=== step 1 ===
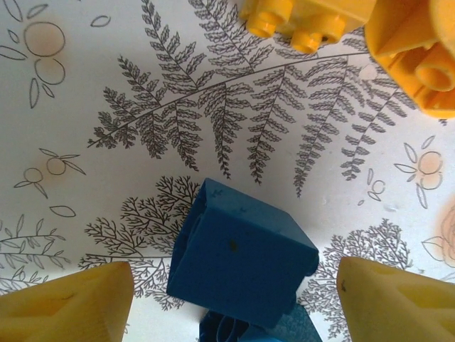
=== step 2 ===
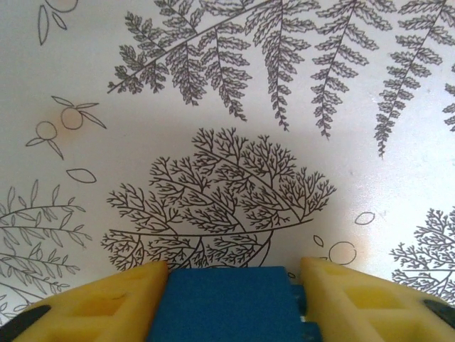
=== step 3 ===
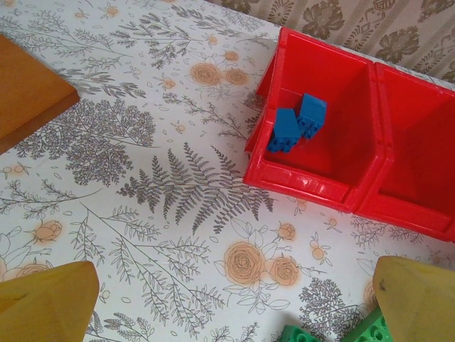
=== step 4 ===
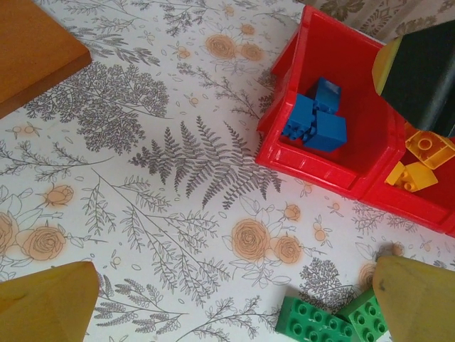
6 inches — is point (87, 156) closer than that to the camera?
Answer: no
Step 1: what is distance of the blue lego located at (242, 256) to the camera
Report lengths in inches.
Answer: 3.2 inches or so.
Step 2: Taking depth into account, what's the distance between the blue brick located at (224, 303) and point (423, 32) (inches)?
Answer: About 3.7 inches, straight-line.
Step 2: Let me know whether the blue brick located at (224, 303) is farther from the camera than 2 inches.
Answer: yes
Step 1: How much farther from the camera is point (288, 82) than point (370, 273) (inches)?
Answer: Point (288, 82) is 1.1 inches farther back.
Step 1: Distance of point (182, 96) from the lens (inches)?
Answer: The depth is 4.0 inches.
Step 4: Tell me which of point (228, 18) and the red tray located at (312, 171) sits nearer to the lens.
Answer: The nearer one is the red tray located at (312, 171).
